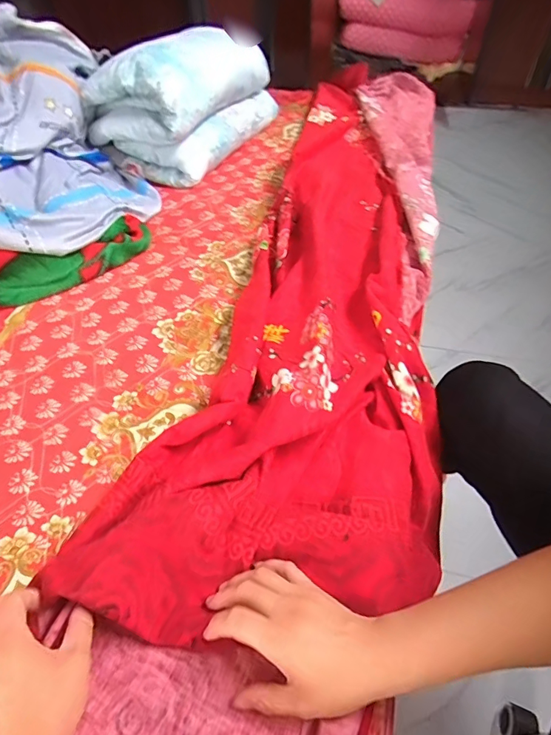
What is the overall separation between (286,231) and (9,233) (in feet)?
1.45

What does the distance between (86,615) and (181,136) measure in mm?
803

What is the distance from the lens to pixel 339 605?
379 mm

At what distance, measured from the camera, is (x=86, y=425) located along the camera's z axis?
1.785 feet

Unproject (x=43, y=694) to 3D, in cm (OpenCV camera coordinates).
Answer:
(-16.4, 23.2, 30.4)

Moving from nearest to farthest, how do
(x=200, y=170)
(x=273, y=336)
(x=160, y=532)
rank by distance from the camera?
1. (x=160, y=532)
2. (x=273, y=336)
3. (x=200, y=170)

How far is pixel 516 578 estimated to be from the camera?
34.8cm

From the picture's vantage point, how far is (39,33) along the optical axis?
0.83 meters

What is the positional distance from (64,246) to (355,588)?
25.50 inches

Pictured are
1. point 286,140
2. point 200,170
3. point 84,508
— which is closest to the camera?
point 84,508

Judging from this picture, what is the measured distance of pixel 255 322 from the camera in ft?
1.88

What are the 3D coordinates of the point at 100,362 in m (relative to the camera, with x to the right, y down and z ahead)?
(-0.248, -0.007, 0.607)

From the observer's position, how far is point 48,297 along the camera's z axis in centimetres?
70.0

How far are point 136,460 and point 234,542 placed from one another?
0.14 meters

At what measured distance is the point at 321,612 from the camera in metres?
0.35

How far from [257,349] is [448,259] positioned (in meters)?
1.19

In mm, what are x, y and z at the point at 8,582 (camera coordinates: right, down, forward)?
(-265, 213, 425)

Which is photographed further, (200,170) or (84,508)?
(200,170)

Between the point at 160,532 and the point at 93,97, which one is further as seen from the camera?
the point at 93,97

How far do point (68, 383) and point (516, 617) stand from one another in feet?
1.84

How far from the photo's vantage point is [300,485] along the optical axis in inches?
18.71

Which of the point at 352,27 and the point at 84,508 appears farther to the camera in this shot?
the point at 352,27

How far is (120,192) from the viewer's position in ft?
2.77
